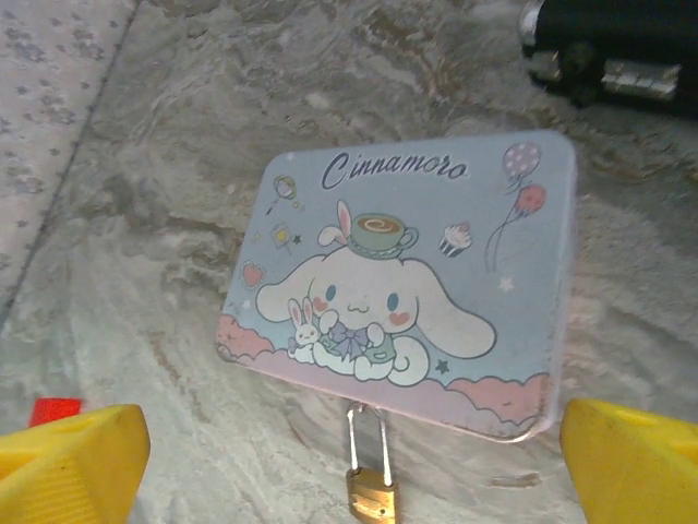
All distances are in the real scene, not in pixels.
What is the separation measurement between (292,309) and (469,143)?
4.69 inches

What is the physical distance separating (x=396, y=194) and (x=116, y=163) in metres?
0.468

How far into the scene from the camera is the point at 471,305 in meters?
0.175

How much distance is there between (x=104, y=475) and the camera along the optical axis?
79 millimetres

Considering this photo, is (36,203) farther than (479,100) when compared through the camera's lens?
Yes

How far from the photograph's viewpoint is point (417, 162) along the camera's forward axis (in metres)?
0.209

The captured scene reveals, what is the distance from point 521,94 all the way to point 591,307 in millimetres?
146

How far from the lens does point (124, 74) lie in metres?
0.615

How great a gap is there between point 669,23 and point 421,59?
7.10 inches

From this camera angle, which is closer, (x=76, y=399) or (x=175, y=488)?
(x=175, y=488)

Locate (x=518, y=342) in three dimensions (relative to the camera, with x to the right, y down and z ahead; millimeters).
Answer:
(64, 30, 161)

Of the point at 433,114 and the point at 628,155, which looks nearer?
the point at 628,155

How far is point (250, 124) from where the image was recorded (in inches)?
16.44

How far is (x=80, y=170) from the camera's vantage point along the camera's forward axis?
588 millimetres

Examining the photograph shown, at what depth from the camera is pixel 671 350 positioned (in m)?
0.196

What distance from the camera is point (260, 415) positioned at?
302 mm

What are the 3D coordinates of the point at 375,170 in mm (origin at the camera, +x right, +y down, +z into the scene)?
(13, -47, 221)

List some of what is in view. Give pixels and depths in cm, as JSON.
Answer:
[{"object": "small red block", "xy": [55, 411], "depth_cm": 39.4}, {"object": "marbled table", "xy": [218, 131], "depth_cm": 44.2}, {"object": "lavender tin", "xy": [404, 284], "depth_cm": 19.3}]
